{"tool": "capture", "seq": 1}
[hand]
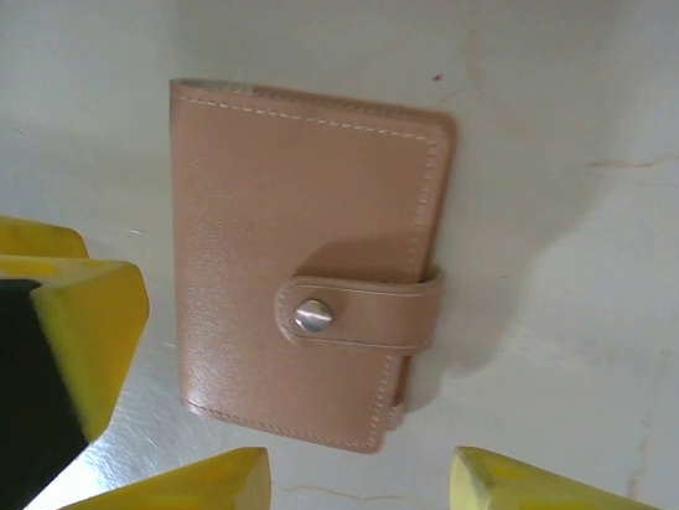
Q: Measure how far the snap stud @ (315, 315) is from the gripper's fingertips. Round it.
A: Looks like 2 inches.
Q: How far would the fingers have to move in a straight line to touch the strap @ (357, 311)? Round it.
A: Close to 2 inches.
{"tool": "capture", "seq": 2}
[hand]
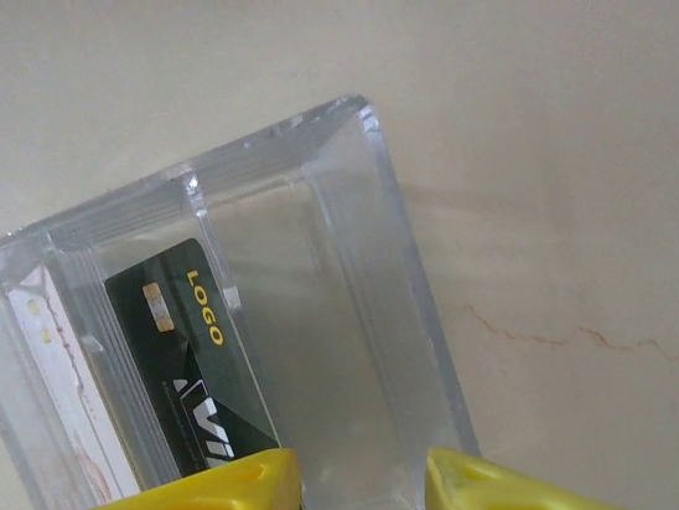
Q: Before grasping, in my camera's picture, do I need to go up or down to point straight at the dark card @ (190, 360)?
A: Go up.
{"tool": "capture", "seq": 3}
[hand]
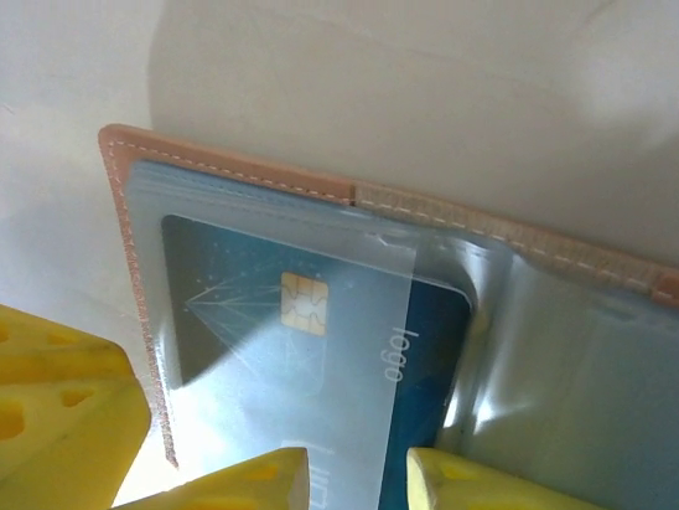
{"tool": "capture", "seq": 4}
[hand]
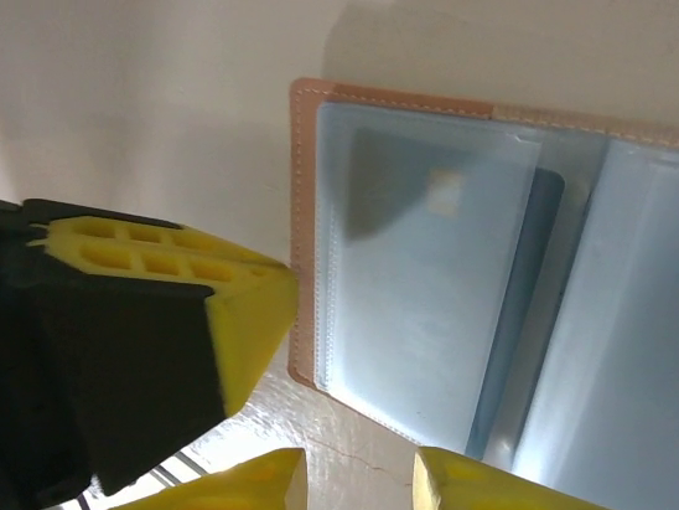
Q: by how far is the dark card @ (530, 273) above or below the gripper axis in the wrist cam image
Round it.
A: Nudge it 1 inch up.
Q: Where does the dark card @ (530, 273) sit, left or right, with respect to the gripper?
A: Going by the photo, right.
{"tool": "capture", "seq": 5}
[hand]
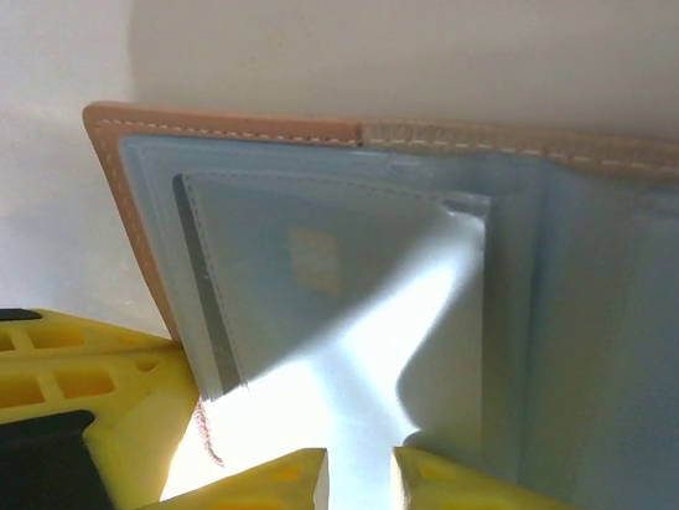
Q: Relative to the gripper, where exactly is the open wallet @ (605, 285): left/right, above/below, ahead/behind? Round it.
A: 1 inch right, 2 inches up and 1 inch back in the gripper frame.
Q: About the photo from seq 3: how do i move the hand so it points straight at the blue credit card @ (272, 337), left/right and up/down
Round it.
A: Go 1 inch left and 1 inch up.
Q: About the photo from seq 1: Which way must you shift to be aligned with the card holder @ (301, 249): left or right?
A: The card holder @ (301, 249)? left.
